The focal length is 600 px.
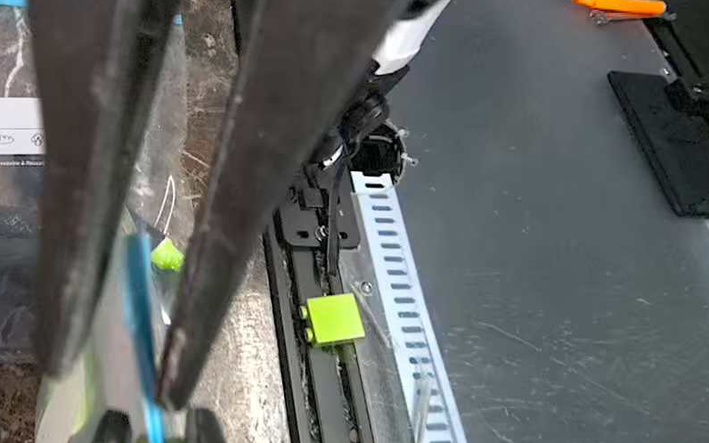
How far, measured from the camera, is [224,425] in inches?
17.56

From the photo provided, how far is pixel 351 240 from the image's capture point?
1.806 feet

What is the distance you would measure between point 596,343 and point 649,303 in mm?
78

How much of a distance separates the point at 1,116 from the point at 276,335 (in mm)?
271

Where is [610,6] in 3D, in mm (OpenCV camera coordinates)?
(303, -256, 841)

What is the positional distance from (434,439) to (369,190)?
0.19 m

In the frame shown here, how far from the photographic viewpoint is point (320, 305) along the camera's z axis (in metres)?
0.50

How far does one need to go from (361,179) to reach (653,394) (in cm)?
27.7

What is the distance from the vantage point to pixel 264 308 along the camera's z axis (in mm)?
494

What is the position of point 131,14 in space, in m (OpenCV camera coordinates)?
(-0.028, -0.024, 0.070)

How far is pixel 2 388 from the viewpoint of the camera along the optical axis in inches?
15.07

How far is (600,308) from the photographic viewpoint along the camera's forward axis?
0.64 meters

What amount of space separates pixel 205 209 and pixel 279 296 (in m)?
0.43

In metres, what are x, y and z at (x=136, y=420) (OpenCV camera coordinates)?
(-0.033, 0.028, 0.091)

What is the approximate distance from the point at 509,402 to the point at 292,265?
0.622ft

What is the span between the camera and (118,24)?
7.0 cm

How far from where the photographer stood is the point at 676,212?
0.73 metres

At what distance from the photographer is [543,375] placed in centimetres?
58.2
